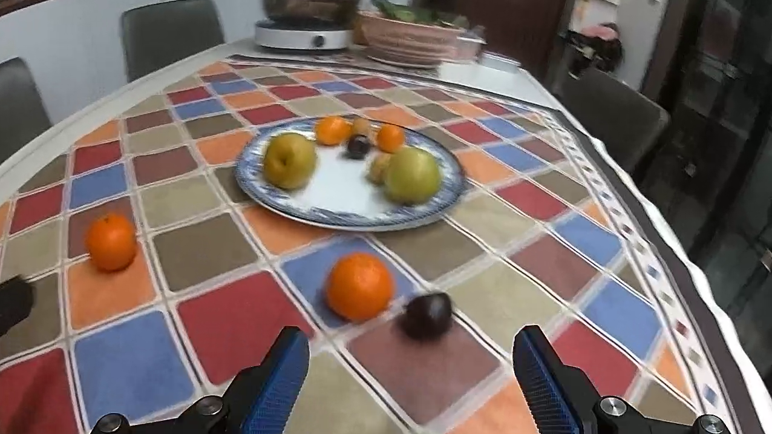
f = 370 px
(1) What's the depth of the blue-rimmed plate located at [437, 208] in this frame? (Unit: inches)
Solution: 11.7in
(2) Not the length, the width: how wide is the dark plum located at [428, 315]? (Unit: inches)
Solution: 1.4in
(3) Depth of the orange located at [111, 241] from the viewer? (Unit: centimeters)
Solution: 18.4cm
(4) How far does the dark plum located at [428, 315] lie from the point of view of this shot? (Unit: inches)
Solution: 7.9in
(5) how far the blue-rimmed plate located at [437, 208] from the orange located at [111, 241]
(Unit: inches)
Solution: 9.6in
